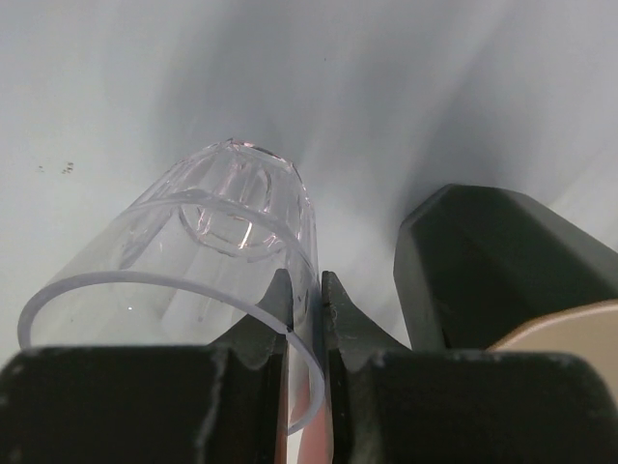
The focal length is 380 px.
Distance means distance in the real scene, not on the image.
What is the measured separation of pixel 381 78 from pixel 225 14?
0.072m

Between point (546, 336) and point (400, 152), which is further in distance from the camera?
point (400, 152)

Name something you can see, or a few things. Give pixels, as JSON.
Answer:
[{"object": "clear tumbler", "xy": [222, 232]}]

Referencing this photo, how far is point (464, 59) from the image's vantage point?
16.4 cm

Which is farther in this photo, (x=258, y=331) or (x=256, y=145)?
(x=256, y=145)

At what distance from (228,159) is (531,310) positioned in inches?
5.47

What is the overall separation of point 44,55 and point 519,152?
0.731 ft

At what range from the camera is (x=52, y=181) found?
19.2 centimetres

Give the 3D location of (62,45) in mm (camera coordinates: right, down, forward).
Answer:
(-108, -82, 161)

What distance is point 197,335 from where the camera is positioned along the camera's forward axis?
6.12 inches

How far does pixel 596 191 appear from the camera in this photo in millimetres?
194

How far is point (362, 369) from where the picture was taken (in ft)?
0.134

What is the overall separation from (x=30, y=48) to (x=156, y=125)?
0.059 meters

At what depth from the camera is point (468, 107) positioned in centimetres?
17.4

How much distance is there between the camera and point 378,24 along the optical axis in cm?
15.7

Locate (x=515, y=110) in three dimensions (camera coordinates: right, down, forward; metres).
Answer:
(0.094, -0.058, 0.174)

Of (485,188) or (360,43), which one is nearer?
(360,43)

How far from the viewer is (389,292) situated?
8.84 inches
